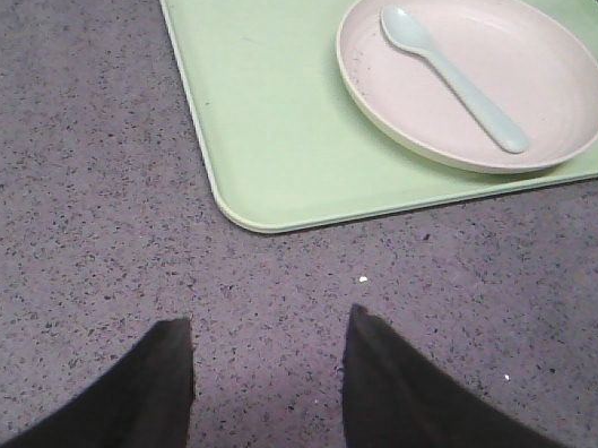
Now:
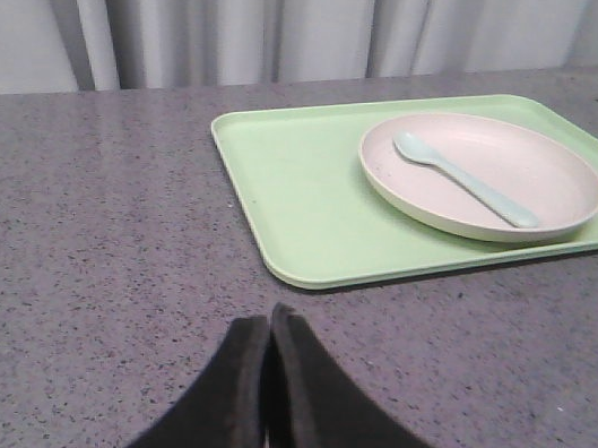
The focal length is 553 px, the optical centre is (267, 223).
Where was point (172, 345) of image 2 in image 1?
[104, 304]
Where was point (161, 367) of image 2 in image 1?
[91, 332]
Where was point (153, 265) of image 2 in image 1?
[83, 193]
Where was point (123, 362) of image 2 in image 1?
[48, 326]
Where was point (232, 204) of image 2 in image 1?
[180, 104]
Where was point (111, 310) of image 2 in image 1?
[34, 257]
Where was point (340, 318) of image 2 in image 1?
[294, 267]
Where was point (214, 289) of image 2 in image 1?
[154, 228]
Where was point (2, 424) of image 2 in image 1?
out of view
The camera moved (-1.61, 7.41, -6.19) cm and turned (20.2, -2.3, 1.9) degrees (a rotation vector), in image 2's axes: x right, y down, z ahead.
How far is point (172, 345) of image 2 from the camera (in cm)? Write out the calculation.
In image 1: (104, 304)
Lens distortion: small
Corrected for the turn = (104, 304) rotated by (-20.2, 2.3, -1.9) degrees = (116, 527)
Shift in y = 527 − 345 = 182 px
Pixels from centre = 527 − 223 = 304 px
Depth = (focal length × move down − pixels from centre × move ahead) / shift = (553 × 7.41 − 304 × (-6.19)) / 182 = (4097.73 − (-1881.76)) / 182 = 5979.49 / 182 = 32.9 cm
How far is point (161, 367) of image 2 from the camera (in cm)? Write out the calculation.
In image 1: (91, 332)
Lens distortion: small
Corrected for the turn = (91, 332) rotated by (-20.2, 2.3, -1.9) degrees = (99, 563)
Shift in y = 563 − 367 = 196 px
Pixels from centre = 563 − 223 = 340 px
Depth = (focal length × move down − pixels from centre × move ahead) / shift = (553 × 7.41 − 340 × (-6.19)) / 196 = (4097.73 − (-2104.6)) / 196 = 6202.33 / 196 = 31.6 cm
